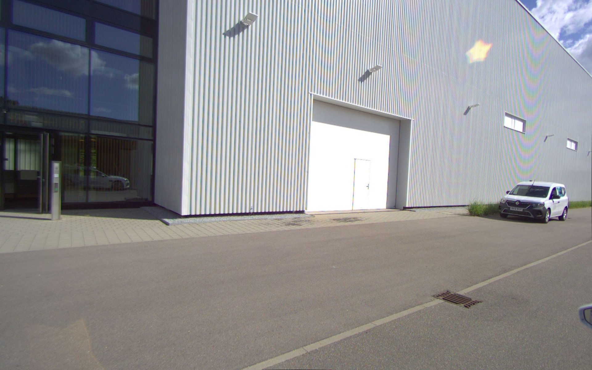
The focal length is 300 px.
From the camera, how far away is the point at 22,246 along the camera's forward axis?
531 centimetres

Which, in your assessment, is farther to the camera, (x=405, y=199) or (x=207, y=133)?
(x=405, y=199)

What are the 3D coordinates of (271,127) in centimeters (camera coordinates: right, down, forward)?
(-91, -197, 1043)

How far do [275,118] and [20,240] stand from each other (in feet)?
23.9

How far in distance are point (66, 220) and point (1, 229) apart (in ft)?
4.39

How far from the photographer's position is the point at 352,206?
46.1 feet

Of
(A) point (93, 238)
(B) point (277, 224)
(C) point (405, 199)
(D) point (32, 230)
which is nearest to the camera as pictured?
(A) point (93, 238)

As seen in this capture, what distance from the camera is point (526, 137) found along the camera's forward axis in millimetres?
25200

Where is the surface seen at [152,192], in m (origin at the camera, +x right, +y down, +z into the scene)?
(-5.63, 0.20, 11.72)

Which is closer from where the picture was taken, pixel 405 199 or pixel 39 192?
pixel 39 192

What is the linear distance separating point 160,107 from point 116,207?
372cm

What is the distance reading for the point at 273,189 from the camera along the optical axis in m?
10.6

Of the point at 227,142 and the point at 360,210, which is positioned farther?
the point at 360,210

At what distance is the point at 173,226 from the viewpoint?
770 cm

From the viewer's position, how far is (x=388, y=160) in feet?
50.7

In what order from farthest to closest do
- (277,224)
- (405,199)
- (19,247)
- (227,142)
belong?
(405,199), (227,142), (277,224), (19,247)

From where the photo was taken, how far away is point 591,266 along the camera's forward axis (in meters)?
6.17

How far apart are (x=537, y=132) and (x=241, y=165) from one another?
94.5 ft

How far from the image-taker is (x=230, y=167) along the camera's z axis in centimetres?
964

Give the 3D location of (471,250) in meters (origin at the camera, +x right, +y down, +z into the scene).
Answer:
(4.09, 1.43, 7.15)

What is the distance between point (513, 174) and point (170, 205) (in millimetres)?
25575

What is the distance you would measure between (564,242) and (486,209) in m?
6.90

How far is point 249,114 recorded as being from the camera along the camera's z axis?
32.5 feet
